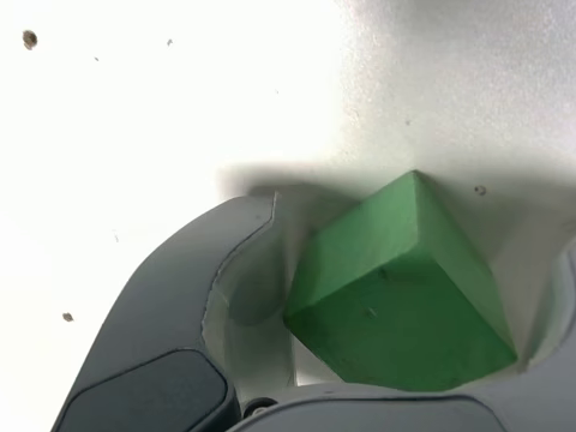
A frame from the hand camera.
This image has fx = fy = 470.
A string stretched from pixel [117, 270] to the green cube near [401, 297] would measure 11 centimetres.
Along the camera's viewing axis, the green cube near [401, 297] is 10 centimetres out.
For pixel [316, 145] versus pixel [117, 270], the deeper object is pixel [117, 270].
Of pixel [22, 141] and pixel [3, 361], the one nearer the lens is pixel [22, 141].
